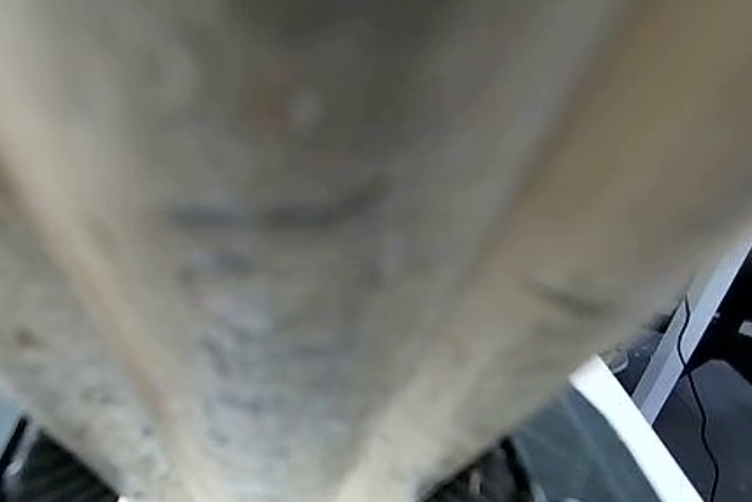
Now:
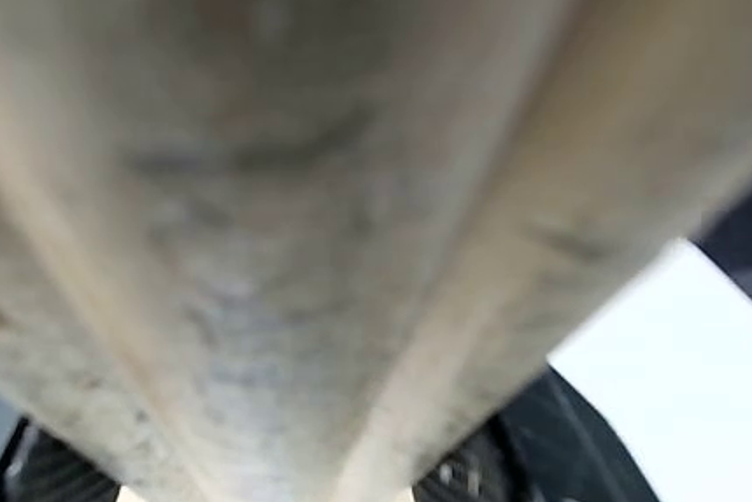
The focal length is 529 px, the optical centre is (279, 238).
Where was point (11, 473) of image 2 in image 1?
on the gripper
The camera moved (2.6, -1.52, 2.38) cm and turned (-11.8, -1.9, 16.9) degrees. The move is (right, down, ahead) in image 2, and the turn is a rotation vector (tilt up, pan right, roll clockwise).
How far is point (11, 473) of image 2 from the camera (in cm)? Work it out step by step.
Same point in image 1: it moves with the camera, so can't triangulate
Estimated depth ≈ 5.7 cm
